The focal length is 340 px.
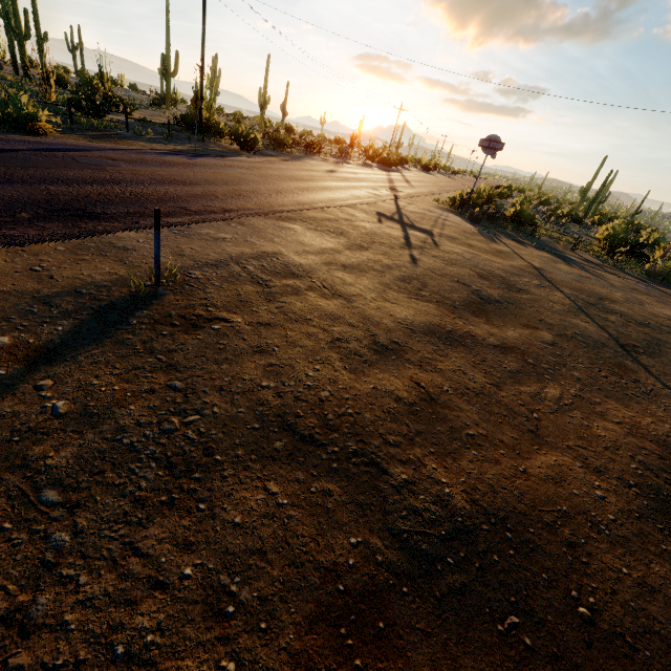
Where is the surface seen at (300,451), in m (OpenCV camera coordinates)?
(-0.34, 1.11, 3.23)

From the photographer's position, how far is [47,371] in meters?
3.20

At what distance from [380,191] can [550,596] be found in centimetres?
2151

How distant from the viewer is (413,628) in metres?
2.31

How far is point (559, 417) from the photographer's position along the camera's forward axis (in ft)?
16.6

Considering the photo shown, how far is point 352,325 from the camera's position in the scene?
550cm

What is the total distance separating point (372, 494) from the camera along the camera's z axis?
304 cm

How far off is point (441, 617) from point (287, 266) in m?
5.90

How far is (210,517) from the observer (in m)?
2.50

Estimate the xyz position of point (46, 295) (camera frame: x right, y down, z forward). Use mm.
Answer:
(-3588, -501, 4168)

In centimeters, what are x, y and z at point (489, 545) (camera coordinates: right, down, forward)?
(135, 185, 295)

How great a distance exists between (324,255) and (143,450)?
6.28 meters

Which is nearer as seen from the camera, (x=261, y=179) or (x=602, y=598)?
(x=602, y=598)

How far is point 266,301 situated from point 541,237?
23.7 metres

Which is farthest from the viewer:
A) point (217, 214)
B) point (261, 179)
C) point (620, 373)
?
point (261, 179)

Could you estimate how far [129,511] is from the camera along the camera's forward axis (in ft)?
7.82

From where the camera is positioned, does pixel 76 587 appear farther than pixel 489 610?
No

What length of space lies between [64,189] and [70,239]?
10.1ft

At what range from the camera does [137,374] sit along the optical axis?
11.3ft

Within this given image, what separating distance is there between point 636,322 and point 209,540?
1301 cm

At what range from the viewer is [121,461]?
2.65 meters

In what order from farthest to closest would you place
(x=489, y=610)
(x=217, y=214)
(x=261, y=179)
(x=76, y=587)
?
(x=261, y=179) → (x=217, y=214) → (x=489, y=610) → (x=76, y=587)
